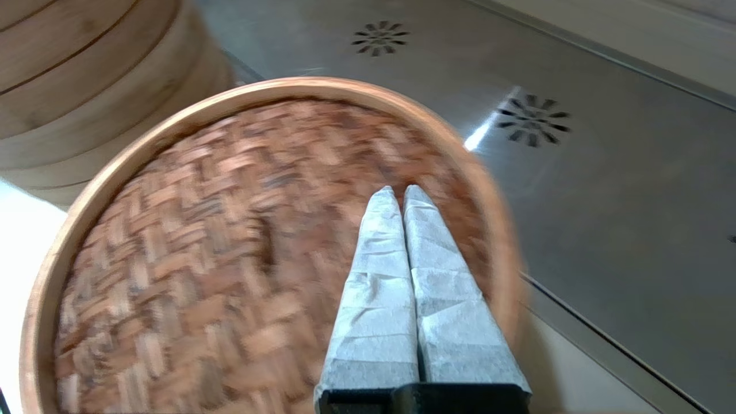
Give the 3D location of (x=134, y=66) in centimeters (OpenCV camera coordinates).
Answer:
(-20.1, -12.1, 31.4)

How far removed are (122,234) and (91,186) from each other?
0.173 feet

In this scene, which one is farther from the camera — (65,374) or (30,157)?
(30,157)

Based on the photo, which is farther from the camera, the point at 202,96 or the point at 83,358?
the point at 202,96

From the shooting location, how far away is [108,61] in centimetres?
29.5

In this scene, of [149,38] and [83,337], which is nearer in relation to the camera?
[83,337]

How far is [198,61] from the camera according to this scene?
0.39 m

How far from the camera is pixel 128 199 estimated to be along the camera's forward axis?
248mm

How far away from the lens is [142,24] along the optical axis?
317mm

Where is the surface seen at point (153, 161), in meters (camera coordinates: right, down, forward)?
(-0.153, -0.033, 0.262)

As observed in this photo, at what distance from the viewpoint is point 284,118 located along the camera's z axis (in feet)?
0.82

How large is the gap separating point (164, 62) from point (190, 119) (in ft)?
0.42

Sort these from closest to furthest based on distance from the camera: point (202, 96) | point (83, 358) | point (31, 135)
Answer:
point (83, 358)
point (31, 135)
point (202, 96)

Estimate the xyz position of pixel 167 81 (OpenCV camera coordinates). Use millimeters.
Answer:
(-192, -121, 350)

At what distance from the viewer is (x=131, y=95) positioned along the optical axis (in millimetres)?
317

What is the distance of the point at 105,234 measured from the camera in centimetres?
23.6

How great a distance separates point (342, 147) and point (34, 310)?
8.05 inches

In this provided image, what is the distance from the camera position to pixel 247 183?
229 millimetres

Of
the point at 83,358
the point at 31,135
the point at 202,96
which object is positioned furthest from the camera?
the point at 202,96

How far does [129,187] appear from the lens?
25.5 cm

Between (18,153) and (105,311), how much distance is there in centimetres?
18.4

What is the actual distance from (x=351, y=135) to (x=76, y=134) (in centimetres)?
24.0

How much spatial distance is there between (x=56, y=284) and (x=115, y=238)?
42 millimetres
